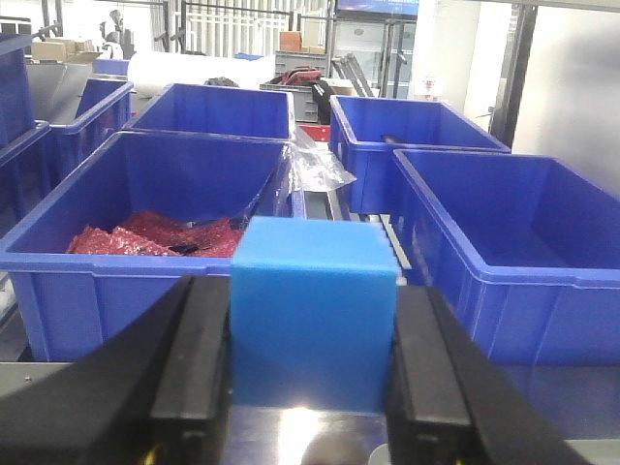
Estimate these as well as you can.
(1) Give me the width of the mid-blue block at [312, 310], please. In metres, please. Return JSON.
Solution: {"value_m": 0.033}
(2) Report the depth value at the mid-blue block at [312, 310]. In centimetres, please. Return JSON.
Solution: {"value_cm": 9.5}
